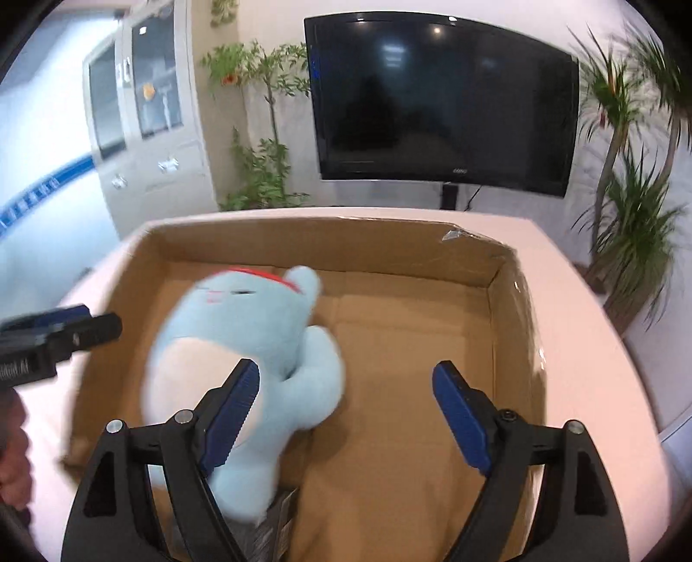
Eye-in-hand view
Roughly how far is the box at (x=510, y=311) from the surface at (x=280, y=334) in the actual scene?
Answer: Around 0.186 m.
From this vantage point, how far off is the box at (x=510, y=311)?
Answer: That's 0.192 m.
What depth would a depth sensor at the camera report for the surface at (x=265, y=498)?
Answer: Depth: 0.134 m.
